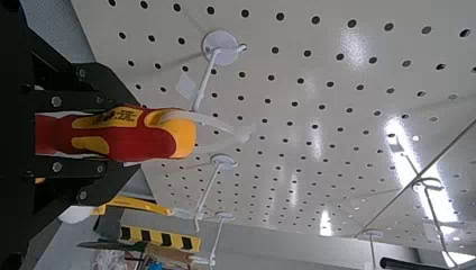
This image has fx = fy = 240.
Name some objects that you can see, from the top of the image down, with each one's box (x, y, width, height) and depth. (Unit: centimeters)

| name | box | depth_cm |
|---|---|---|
| white pegboard | [73, 0, 403, 254] | 24.0 |
| white pegboard hook | [191, 30, 56, 82] | 22.2 |
| white pegboard hook | [193, 154, 45, 78] | 34.9 |
| white pegboard hook | [412, 178, 47, 91] | 33.2 |
| yellow tool | [92, 196, 81, 20] | 30.0 |
| white pegboard hook | [209, 212, 26, 58] | 47.7 |
| white pegboard hook | [363, 228, 20, 42] | 45.5 |

